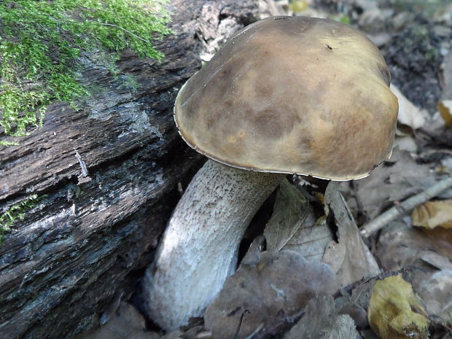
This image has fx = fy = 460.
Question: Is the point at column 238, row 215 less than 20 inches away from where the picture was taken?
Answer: Yep

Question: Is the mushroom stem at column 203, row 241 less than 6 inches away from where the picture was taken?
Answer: Nope

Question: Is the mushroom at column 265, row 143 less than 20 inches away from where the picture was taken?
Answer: Yep

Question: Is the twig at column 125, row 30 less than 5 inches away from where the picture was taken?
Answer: Nope

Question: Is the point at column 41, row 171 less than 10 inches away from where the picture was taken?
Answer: Yep

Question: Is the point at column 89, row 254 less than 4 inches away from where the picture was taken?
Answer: Nope

